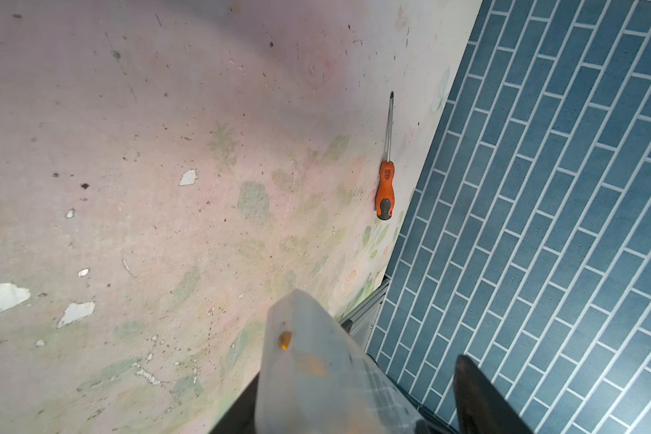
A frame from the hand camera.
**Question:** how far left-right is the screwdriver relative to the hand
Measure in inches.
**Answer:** 1.4 to the right

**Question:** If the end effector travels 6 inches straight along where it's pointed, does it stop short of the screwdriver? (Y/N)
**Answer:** Y

